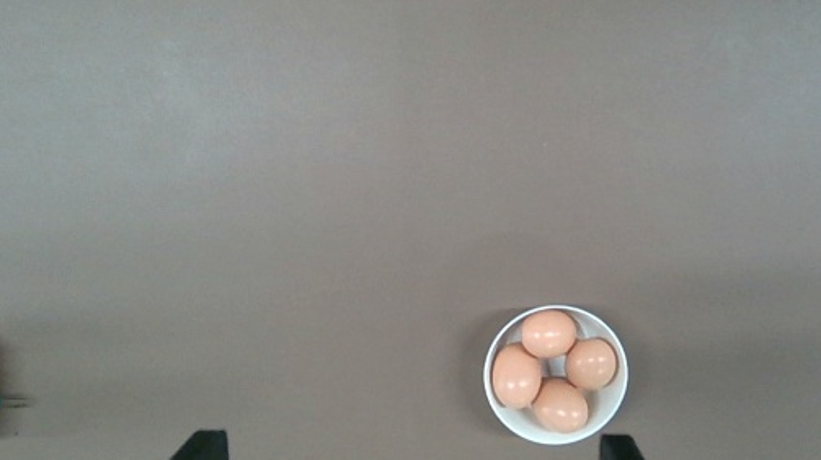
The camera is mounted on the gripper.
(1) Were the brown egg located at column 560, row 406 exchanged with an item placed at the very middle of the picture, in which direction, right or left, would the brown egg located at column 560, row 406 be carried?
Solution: left
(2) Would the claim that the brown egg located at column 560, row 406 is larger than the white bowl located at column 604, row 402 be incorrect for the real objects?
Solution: yes
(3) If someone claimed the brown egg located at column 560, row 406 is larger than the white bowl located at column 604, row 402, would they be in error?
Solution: yes
